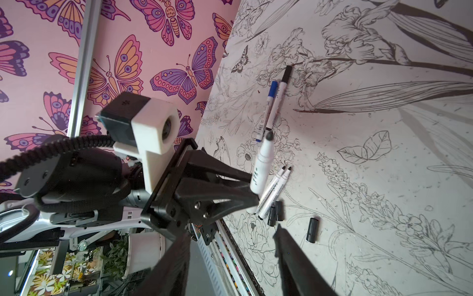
Query: When laying out callouts, which side of the blue cap at x=273, y=88, left or right, is farther from the gripper?
(A) left (B) right
Result: B
Query: If the gripper must avoid moving toward the blue cap at x=273, y=88, should it shift left or right in the camera image?
(A) left (B) right
Result: A
